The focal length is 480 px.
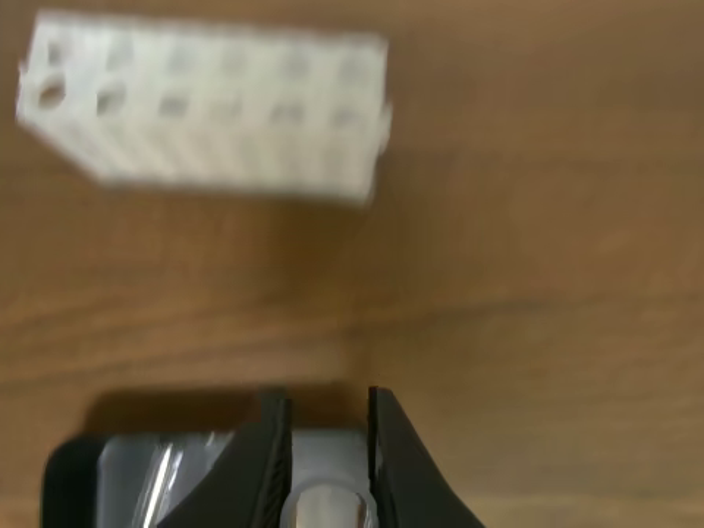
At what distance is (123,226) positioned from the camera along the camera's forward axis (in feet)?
1.019

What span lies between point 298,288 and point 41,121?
0.168m

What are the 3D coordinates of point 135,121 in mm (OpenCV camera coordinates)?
(-110, -73, 239)

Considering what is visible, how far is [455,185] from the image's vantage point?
0.327 meters

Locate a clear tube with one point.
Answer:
(162, 473)

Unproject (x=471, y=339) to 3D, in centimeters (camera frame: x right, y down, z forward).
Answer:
(7.5, 4.8, 30.5)

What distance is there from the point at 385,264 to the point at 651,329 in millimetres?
174

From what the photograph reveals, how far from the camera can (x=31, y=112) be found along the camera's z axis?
23.4cm

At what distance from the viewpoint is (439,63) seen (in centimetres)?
34.6

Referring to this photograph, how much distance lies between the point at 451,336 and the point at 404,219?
0.082 metres

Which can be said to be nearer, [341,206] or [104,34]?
[104,34]

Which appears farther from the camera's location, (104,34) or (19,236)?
(19,236)

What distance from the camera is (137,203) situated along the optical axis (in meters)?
0.314

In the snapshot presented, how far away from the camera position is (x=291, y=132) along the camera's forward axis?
24.7 centimetres

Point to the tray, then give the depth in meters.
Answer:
(82, 462), 0.262 meters

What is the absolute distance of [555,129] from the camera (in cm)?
33.9

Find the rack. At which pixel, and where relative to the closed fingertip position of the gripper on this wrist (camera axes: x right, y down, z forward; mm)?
(207, 125), offset (-70, -103, 144)

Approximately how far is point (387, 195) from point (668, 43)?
23.7 cm

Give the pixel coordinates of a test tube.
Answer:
(330, 509)

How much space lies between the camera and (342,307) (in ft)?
1.004

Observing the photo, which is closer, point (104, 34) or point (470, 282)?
point (104, 34)
